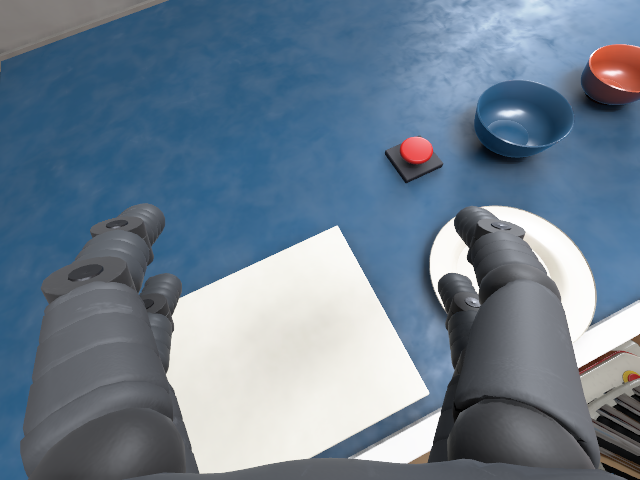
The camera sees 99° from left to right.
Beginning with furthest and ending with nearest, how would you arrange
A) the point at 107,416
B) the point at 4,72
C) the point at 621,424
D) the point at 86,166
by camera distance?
the point at 621,424
the point at 4,72
the point at 86,166
the point at 107,416

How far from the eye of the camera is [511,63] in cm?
47.2

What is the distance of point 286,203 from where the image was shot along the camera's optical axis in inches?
16.03

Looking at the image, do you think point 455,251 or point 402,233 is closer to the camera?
point 455,251

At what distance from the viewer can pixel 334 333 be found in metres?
0.320

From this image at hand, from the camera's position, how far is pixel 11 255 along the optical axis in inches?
16.34

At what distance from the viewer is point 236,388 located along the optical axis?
1.008 ft

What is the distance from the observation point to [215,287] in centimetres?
35.3

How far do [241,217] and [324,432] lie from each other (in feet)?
0.941

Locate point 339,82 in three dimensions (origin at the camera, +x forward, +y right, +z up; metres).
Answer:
(0.491, 0.035, 0.280)

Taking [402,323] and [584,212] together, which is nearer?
[402,323]

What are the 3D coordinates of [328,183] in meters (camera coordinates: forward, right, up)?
(0.414, 0.013, 0.085)

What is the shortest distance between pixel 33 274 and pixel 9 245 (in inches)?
3.01

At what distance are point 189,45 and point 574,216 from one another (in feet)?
2.414

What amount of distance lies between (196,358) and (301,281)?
5.93 inches

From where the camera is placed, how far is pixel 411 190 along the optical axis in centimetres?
39.7

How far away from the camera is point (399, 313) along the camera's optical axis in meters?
0.335

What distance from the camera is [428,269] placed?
1.156 feet

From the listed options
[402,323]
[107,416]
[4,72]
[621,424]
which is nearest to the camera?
[107,416]

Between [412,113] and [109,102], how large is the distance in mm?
558

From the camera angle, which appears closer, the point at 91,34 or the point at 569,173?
the point at 569,173

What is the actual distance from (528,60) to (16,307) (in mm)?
877

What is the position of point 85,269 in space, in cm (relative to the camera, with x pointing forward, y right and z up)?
(7.2, -6.1, -0.8)
